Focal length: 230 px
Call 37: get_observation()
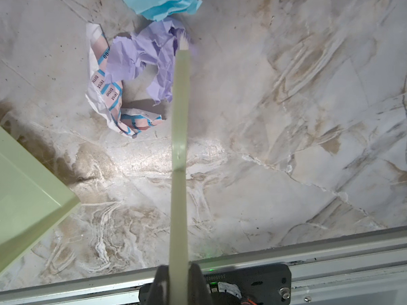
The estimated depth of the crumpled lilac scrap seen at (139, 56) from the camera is 7 inches.
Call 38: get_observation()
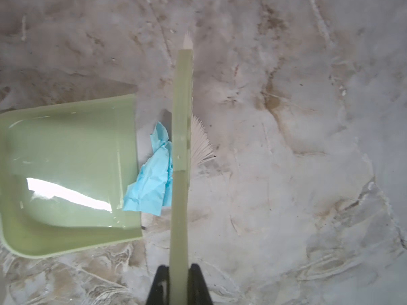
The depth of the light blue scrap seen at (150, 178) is 8 inches.
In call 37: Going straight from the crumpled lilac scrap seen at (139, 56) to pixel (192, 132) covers 3 inches.
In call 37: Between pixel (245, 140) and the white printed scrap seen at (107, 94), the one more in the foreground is the white printed scrap seen at (107, 94).
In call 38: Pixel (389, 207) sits 10 inches from the camera.
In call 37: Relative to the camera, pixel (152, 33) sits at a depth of 7 inches.
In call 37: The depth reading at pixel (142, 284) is 12 inches.
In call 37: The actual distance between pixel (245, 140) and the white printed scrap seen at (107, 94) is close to 5 inches.
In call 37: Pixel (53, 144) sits 8 inches from the camera.
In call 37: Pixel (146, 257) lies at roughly 11 inches from the camera.
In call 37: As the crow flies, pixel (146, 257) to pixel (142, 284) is 2 inches.
